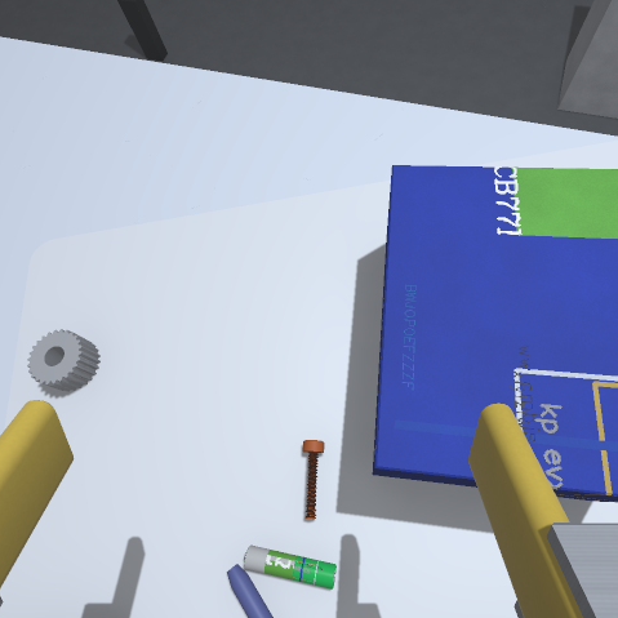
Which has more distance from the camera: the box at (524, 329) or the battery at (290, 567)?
battery
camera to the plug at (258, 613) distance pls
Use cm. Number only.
21.1
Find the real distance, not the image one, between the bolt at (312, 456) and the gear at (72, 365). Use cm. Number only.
14.7
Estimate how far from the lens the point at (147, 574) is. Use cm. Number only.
23.2
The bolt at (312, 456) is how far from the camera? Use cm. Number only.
23.5
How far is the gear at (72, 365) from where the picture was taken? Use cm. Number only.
25.8
